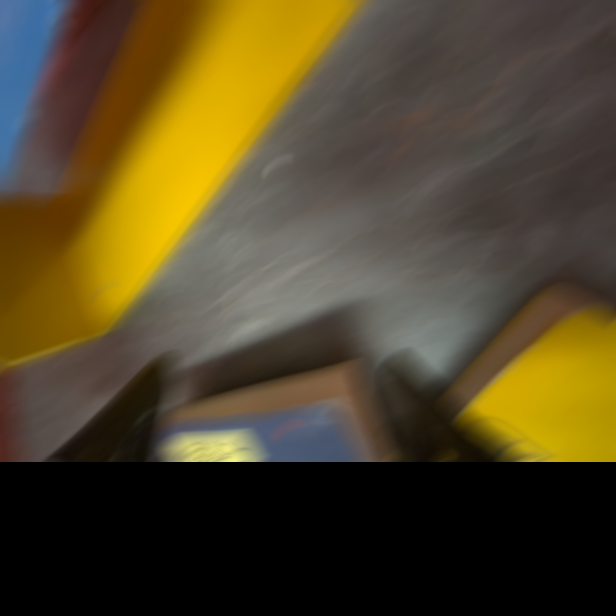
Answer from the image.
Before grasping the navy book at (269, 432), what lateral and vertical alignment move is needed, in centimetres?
0.1 centimetres to the left and 8.4 centimetres down to line up with the navy book at (269, 432).
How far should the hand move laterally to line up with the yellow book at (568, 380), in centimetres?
It comes to 12.1 centimetres to the right.
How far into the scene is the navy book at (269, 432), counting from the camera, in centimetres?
Looks like 15.3 centimetres.
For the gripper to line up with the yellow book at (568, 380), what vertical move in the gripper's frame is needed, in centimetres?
1.3 centimetres down.
